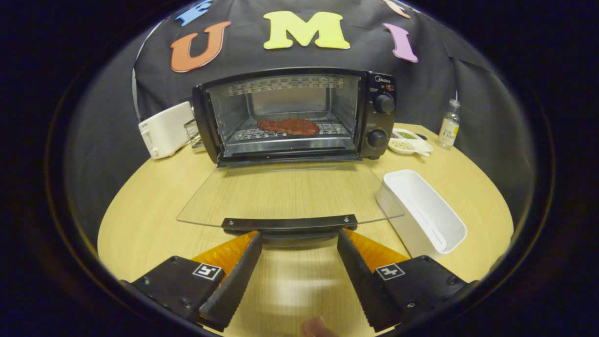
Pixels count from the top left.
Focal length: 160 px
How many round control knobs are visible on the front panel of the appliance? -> Two knobs
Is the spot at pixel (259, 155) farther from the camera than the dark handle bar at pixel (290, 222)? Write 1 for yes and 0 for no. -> 1
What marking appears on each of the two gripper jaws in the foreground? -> Each jaw bears a square black-and-white marker.
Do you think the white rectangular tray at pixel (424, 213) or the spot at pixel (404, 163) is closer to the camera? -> the white rectangular tray at pixel (424, 213)
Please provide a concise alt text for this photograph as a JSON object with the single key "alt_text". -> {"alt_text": "Fisheye view of a robotic gripper facing an open toaster oven with a reddish-brown item inside, on a light wooden table."}
